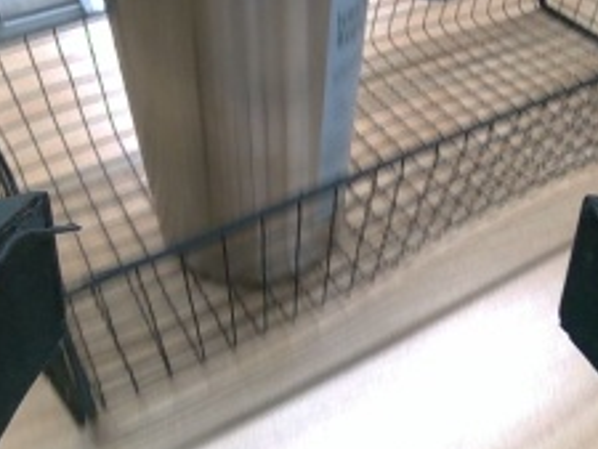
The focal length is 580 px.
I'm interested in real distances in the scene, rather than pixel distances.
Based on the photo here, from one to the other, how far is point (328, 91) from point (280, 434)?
0.403 ft

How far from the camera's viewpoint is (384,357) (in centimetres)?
23.1

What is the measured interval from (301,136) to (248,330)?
0.290 ft

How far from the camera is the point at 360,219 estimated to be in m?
0.276

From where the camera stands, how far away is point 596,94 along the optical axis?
0.342 m

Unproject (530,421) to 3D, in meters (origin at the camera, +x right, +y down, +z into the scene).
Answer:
(0.085, 0.073, 0.215)

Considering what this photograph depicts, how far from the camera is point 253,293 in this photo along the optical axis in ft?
0.817

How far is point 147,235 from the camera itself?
0.267 metres

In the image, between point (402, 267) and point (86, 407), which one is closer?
point (86, 407)

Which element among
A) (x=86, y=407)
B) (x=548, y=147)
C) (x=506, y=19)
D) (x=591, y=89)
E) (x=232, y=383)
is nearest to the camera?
(x=86, y=407)

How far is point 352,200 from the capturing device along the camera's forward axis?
0.934 ft

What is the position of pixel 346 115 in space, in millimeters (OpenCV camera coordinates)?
(17, -39, 206)

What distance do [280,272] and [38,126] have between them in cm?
17.3

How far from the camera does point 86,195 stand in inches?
11.15

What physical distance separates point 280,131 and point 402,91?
17.7 centimetres

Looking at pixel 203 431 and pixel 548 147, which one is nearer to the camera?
pixel 203 431

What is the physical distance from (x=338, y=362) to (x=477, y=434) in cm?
5.6

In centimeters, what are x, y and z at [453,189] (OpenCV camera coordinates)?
(7.6, -1.7, 28.9)

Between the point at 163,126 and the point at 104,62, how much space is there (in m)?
0.199

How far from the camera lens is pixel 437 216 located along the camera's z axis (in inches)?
10.98

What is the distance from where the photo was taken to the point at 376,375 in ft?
0.740

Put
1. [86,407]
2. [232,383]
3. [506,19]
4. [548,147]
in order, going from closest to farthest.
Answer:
[86,407]
[232,383]
[548,147]
[506,19]

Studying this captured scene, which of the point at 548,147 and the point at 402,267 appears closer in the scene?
the point at 402,267
